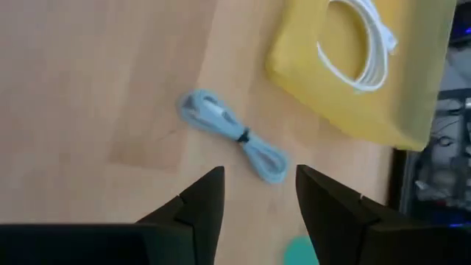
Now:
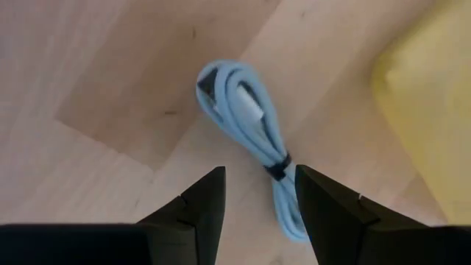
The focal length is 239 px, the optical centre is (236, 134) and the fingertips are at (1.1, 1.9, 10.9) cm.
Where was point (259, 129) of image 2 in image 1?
[223, 119]
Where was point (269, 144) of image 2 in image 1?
[232, 126]
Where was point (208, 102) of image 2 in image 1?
[191, 115]
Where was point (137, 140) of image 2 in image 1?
[159, 155]
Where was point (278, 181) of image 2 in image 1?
[246, 144]
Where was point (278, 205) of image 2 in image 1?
[252, 158]
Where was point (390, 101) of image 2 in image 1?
[283, 80]
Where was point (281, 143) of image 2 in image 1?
[239, 123]
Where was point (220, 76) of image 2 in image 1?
[193, 97]
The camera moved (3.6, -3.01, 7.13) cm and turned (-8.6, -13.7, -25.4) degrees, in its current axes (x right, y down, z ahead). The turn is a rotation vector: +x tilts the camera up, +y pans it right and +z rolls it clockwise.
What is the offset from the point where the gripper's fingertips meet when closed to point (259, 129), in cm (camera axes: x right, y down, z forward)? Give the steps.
Same point in image 1: (223, 119)
Lens distortion: small
Without the rotation = (223, 119) rotated by (8.6, 13.7, 25.4) degrees = (295, 91)
Disparity in y = 91 - 129 = -38 px
Pixels from centre = 91 - 134 = -43 px
Depth = (focal length × move down - pixels from centre × move ahead) / disparity = (239 × (-3.01) - (-43) × 7.13) / (-38) = (-719.39 - (-306.59)) / (-38) = -412.8 / (-38) = 10.9 cm
Right of the camera = (x - centre x) × depth / focal length = (259 - 236) × 10.9 / 239 = 1.0 cm
Down from the camera = (y - centre y) × depth / focal length = (129 - 134) × 10.9 / 239 = -0.2 cm
Offset = (right, down, depth) - fingertips = (1.0, -0.2, 10.9) - (1.1, 1.9, 10.9) = (-0.1, -2.1, 0.0) cm
Between the fingers? no
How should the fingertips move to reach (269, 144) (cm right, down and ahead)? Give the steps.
Same point in image 1: (232, 126)
Lens distortion: small
Without the rotation = (232, 126) rotated by (8.6, 13.7, 25.4) degrees = (301, 102)
Disparity in y = 102 - 144 = -42 px
Pixels from centre = 102 - 134 = -32 px
Depth = (focal length × move down - pixels from centre × move ahead) / disparity = (239 × (-3.01) - (-32) × 7.13) / (-42) = (-719.39 - (-228.16)) / (-42) = -491.23 / (-42) = 11.7 cm
Right of the camera = (x - centre x) × depth / focal length = (269 - 236) × 11.7 / 239 = 1.6 cm
Down from the camera = (y - centre y) × depth / focal length = (144 - 134) × 11.7 / 239 = 0.5 cm
Offset = (right, down, depth) - fingertips = (1.6, 0.5, 11.7) - (1.1, 1.9, 10.9) = (0.5, -1.4, 0.8) cm
Between the fingers? maybe
